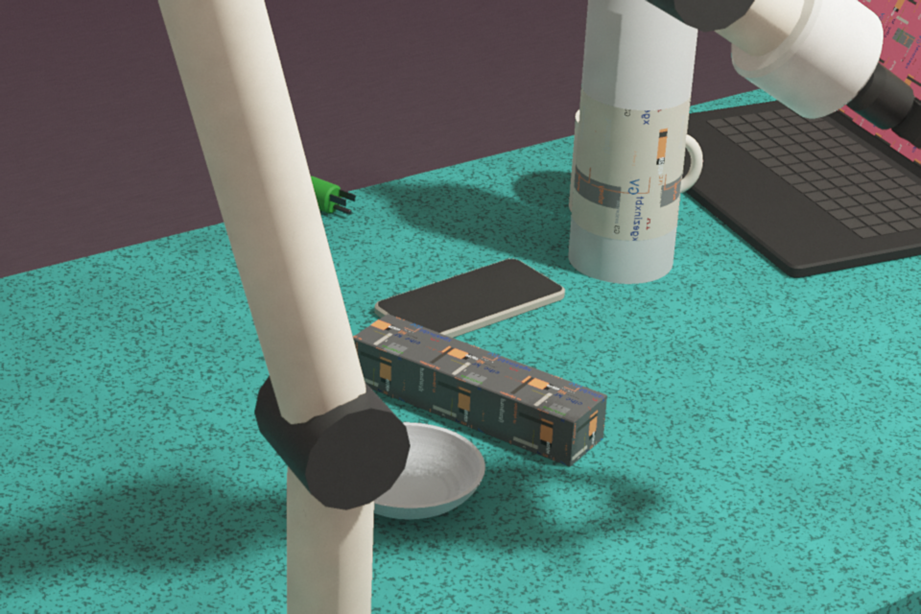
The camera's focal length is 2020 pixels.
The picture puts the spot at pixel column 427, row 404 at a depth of 1.47 meters.
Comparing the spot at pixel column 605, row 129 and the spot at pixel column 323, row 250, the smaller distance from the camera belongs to the spot at pixel column 323, row 250.
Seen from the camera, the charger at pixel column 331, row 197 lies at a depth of 1.74 meters.
